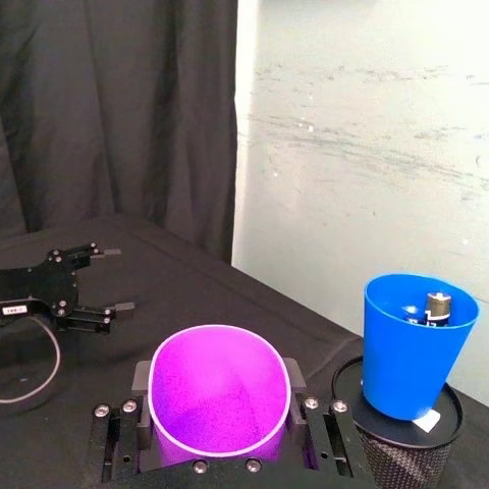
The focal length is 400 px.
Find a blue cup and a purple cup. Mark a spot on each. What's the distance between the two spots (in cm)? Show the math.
Blue cup: pixel (410, 357), depth ≈ 23.4 cm
Purple cup: pixel (220, 391), depth ≈ 17.1 cm
Offset across the image ≈ 11.7 cm
Depth offset = 23.4 − 17.1 = 6.3 cm
Straight-line distance = √(offset across the image² + depth offset²) = √(11.7² + 6.3²) = 13.3 cm
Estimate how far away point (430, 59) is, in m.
0.612
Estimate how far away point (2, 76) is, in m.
0.694
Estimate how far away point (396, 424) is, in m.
0.262
